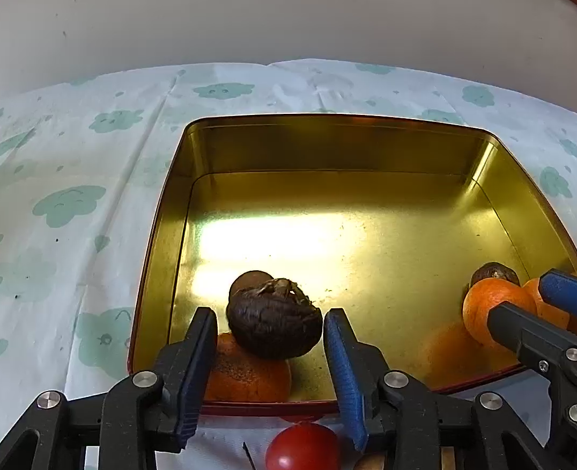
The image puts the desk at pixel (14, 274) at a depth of 17 cm.
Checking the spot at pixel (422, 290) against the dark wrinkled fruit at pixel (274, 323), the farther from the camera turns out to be the spot at pixel (422, 290).
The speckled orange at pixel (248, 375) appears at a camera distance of 12 cm.
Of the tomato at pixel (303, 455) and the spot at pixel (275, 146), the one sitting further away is the spot at pixel (275, 146).
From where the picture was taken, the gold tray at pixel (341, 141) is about 23 cm away.
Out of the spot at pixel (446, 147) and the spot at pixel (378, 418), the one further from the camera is the spot at pixel (446, 147).
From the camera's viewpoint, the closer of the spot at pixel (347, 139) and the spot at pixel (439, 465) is the spot at pixel (439, 465).
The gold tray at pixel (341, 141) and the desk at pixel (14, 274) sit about 26 cm from each other.
